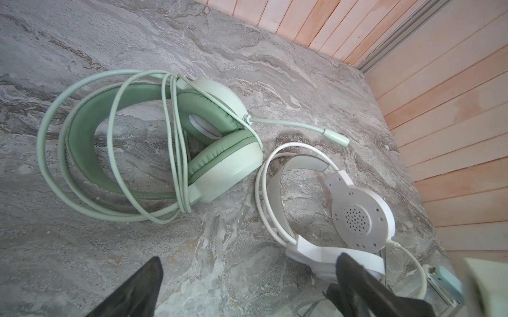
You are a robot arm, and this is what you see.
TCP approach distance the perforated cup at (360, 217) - 16.1 cm
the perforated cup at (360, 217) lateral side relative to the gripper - Right
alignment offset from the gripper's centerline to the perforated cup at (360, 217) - 18.6 cm right, 11.8 cm down
